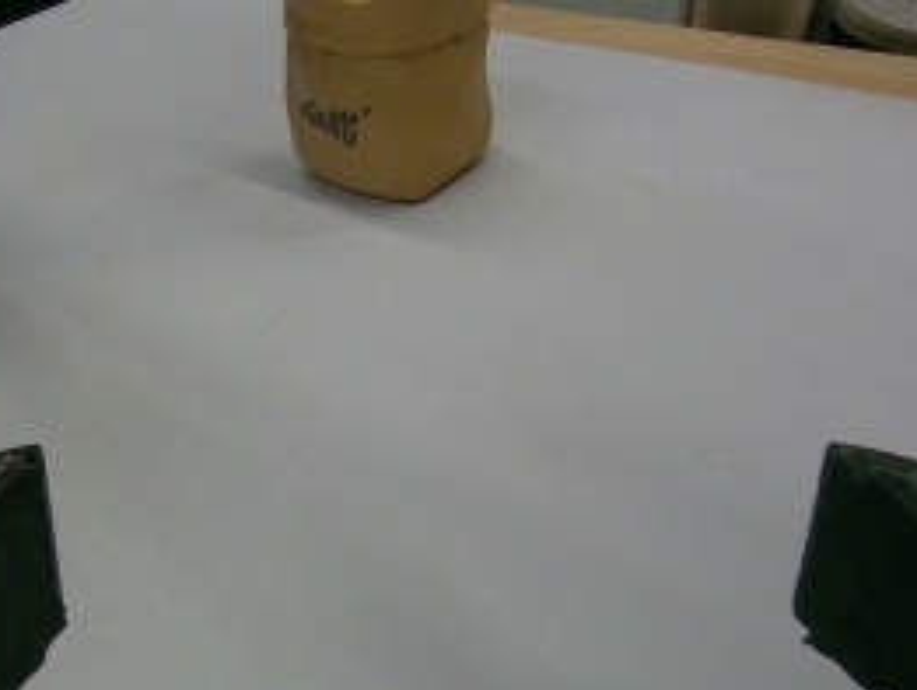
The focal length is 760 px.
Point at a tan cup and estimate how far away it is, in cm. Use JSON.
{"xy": [386, 57], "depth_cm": 26.3}
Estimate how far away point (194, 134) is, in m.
0.381
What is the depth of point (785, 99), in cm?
32.3
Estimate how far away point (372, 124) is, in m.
0.280
